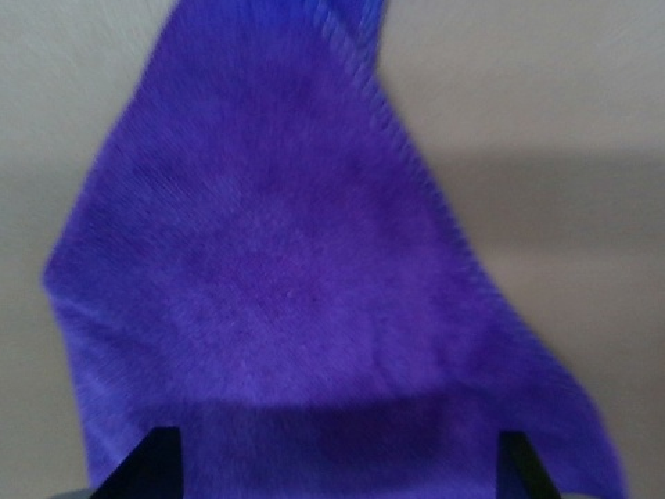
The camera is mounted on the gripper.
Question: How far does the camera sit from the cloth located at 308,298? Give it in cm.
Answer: 16.8 cm from the camera.

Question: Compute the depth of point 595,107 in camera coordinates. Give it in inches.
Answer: Roughly 5.9 in.

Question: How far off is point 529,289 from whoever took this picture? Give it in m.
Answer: Its depth is about 0.168 m.

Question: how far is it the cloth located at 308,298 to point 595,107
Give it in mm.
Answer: It's about 103 mm.

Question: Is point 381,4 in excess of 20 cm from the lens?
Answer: no

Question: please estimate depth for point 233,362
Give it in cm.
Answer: Roughly 17.4 cm from the viewpoint.

